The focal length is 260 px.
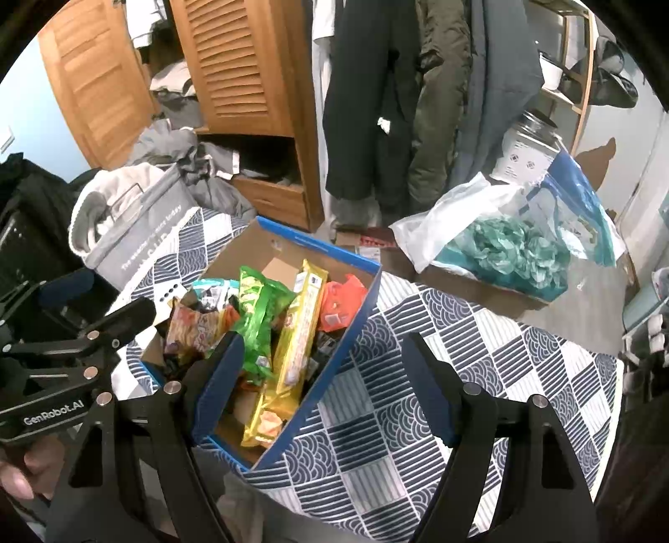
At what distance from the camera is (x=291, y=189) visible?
0.85 m

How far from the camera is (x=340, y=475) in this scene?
0.866 feet

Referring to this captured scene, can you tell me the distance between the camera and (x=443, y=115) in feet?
1.19

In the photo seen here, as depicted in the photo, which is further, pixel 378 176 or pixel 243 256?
pixel 378 176

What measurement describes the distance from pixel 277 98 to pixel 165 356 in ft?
2.13

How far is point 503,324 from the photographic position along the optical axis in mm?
352

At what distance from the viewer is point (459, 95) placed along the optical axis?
32.1 centimetres

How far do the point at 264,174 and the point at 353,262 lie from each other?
0.84 m

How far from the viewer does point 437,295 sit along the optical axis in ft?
1.31

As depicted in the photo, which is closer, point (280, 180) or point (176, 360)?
point (176, 360)

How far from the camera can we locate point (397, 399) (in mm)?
324

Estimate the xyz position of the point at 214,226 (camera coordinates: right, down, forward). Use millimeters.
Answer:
(-261, -106, 570)

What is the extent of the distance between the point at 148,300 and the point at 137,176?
601mm

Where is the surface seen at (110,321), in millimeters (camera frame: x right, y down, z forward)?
(-106, 26, 94)

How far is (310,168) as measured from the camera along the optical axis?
78.4 cm

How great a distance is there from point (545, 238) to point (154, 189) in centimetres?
87.5

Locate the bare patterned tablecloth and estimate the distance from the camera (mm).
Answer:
(481, 334), 360 mm

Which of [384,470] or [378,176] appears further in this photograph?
[378,176]
